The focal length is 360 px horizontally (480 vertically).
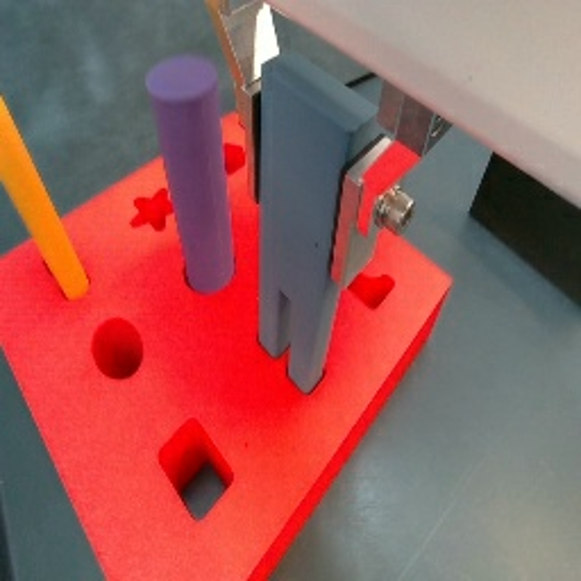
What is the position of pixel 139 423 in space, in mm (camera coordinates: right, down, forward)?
(-76, 52, 187)

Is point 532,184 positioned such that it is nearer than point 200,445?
No

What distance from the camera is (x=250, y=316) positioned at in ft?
0.729

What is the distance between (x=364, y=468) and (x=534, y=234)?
21.8cm

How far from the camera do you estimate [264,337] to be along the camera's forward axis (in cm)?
20.1

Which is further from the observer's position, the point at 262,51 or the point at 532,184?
the point at 532,184

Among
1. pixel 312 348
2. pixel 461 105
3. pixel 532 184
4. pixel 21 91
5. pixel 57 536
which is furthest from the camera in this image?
pixel 21 91

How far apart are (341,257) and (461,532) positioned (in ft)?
0.537

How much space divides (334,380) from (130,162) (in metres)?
0.277

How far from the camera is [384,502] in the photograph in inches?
8.47

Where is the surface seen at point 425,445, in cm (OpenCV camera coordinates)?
(9.3, 7.6, 23.3)

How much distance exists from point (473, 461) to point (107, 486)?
8.50 inches

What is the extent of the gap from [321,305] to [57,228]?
15.7cm

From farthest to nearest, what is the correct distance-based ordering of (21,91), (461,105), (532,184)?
1. (21,91)
2. (532,184)
3. (461,105)

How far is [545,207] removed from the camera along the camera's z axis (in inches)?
11.36

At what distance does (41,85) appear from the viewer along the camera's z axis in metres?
0.322

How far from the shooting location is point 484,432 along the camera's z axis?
238 mm

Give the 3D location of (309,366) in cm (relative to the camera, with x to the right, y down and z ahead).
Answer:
(1.3, 2.8, 17.8)

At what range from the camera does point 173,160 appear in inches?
6.89

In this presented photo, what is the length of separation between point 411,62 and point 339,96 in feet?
0.131

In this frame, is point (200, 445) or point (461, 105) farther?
point (200, 445)

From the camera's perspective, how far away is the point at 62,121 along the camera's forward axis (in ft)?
1.082

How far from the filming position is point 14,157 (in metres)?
0.171
